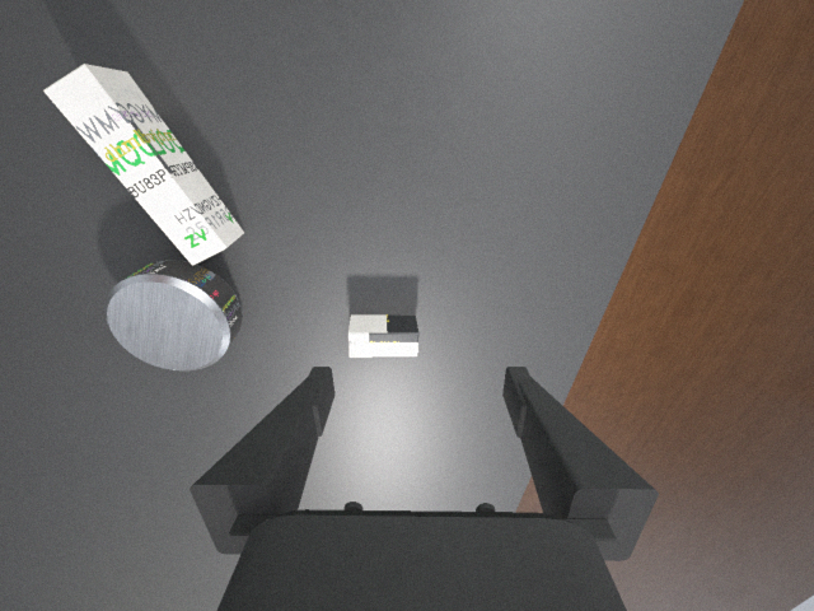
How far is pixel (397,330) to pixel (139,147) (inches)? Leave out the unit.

7.8

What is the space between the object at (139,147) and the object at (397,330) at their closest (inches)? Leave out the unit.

4.1

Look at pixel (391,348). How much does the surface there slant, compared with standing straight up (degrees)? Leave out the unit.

90

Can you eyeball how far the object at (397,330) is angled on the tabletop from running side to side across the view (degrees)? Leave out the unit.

3

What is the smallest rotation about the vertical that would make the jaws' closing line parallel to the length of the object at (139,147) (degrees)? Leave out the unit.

67

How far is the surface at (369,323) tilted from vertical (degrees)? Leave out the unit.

0

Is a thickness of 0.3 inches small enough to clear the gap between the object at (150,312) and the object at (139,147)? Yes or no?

yes

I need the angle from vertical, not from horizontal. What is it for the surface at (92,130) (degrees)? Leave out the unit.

90

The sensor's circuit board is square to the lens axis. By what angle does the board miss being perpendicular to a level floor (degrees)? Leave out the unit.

61

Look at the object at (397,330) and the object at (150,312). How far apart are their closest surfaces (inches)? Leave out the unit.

3.5

